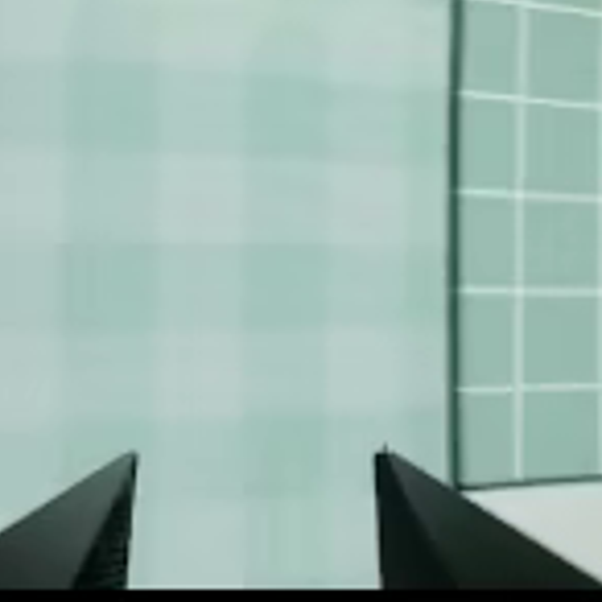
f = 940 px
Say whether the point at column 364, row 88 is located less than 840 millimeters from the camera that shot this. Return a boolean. True
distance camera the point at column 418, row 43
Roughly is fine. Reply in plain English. The distance between the camera and the point at column 418, row 43 comes out to 473 millimeters.
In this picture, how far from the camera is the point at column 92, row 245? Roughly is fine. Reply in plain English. Relative to the camera, the point at column 92, row 245 sits at a depth of 397 millimeters.
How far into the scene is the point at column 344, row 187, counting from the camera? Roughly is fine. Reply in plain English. From the viewpoint of this photo, the point at column 344, row 187 is 450 millimeters away.
